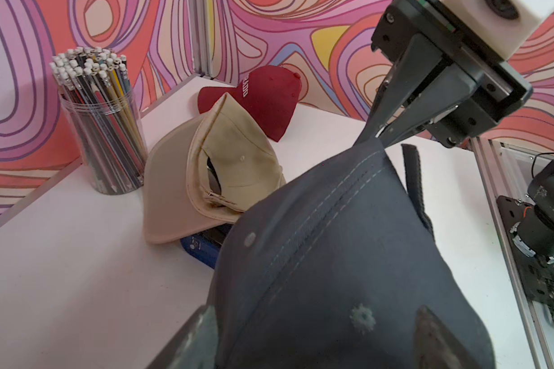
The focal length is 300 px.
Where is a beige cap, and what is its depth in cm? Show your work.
Location: (224, 137)
Edges: (144, 216), (264, 134)
Apparent size = sqrt((264 - 144)^2 + (216 - 134)^2) = 145 px
Physical size ≈ 22.0 cm
Distance = focal length * physical size / apparent size = 300 * 22.0 / 145 = 45.5 cm
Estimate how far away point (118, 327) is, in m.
0.33
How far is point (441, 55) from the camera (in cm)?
18.2
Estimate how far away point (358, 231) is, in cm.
12.1
